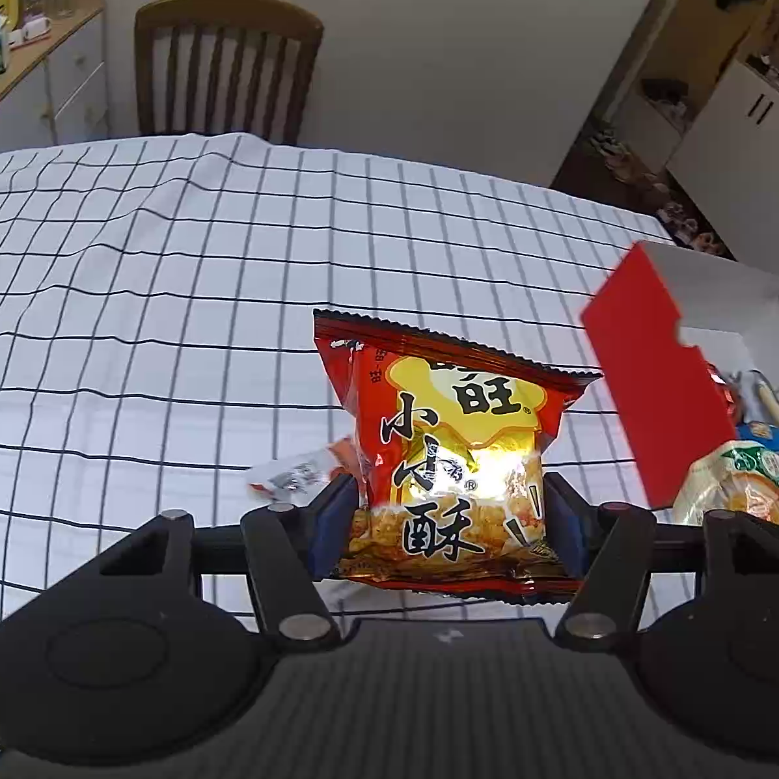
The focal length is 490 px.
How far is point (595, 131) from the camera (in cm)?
267.7
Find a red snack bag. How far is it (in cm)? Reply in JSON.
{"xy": [455, 422], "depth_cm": 13.7}
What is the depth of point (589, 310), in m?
0.46
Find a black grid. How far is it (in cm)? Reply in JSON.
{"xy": [126, 295], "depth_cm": 32.7}
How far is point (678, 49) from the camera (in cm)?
231.0
